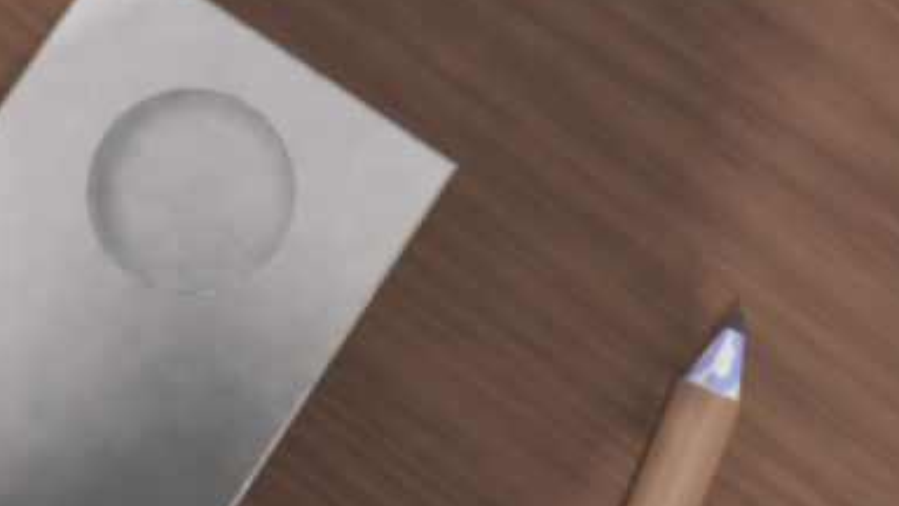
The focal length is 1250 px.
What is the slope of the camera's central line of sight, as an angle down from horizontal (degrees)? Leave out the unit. 83
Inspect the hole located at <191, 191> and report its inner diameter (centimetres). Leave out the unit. 2.1
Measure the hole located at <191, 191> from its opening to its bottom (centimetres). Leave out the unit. 0.6
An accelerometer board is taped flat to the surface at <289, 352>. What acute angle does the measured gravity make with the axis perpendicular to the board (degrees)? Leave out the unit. 0
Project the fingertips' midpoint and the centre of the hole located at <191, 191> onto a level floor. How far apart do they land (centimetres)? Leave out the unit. 3.2
